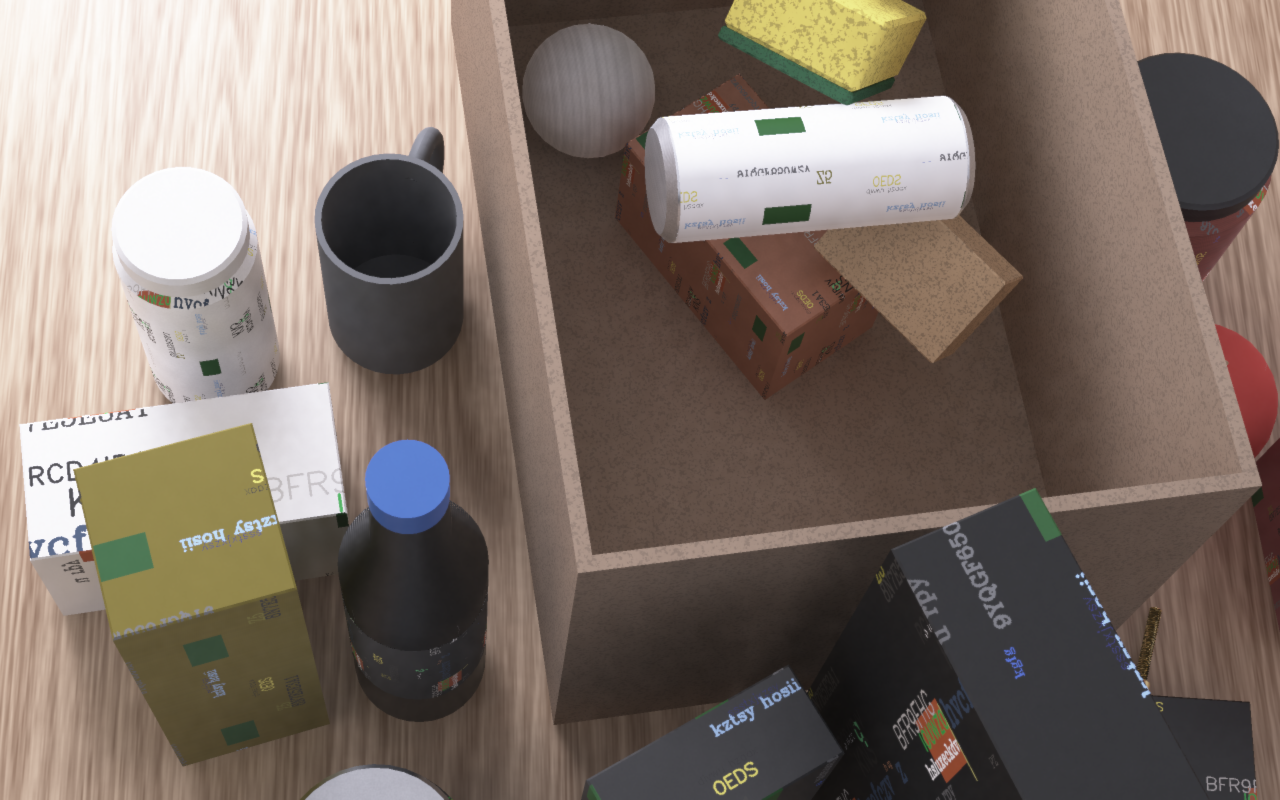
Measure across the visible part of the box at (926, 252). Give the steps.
Actual size ~ 5.6 cm
Edge pixels: (874, 307), (961, 218)
Size in pixels = sqrt((961 - 874)**2 + (307 - 218)**2) = 124 px
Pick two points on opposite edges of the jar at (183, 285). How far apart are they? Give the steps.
Actual size ~ 5.9 cm
Edge pixels: (126, 297), (263, 270)
Size in pixels = sqrt((263 - 126)**2 + (297 - 270)**2) = 140 px
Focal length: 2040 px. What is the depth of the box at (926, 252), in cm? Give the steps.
Distance = focal length * actual size / size in pixels = 2040 * 5.6 / 124 = 92.1 cm
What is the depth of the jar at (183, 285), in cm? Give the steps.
Distance = focal length * actual size / size in pixels = 2040 * 5.9 / 140 = 86.0 cm
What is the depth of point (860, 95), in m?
0.878
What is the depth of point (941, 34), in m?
1.075
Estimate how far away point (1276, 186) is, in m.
1.077
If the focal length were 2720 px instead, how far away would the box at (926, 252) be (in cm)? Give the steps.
Distance = focal length * actual size / size in pixels = 2720 * 5.6 / 124 = 122.8 cm
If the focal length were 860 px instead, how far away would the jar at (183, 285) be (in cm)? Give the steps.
Distance = focal length * actual size / size in pixels = 860 * 5.9 / 140 = 36.2 cm
